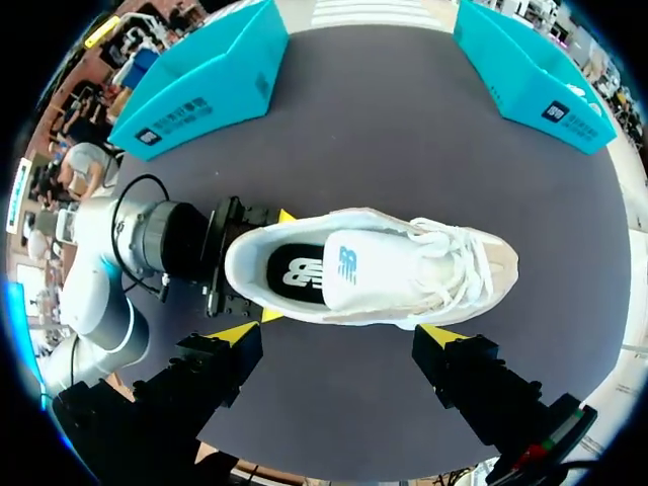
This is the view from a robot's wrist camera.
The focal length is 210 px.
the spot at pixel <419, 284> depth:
150 mm.
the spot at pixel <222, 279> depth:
199 mm.
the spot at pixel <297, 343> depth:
246 mm.
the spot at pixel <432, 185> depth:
243 mm.
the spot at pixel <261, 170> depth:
277 mm.
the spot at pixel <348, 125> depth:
266 mm.
